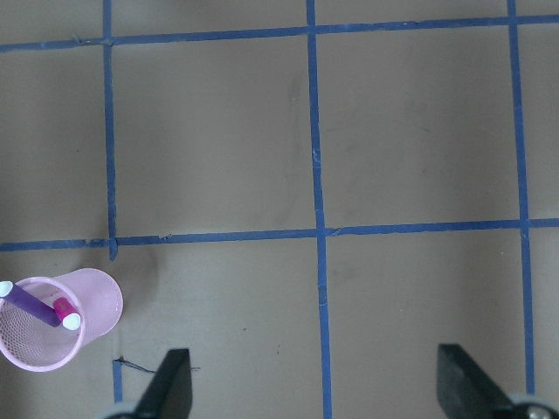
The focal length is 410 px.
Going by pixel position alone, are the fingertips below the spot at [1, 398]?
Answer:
no
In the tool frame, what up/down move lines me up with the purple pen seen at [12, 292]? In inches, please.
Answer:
down by 1.4in
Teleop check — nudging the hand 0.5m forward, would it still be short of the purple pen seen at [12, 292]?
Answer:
no
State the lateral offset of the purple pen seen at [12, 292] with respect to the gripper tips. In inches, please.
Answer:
left by 9.6in
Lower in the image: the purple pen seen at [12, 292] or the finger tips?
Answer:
the finger tips
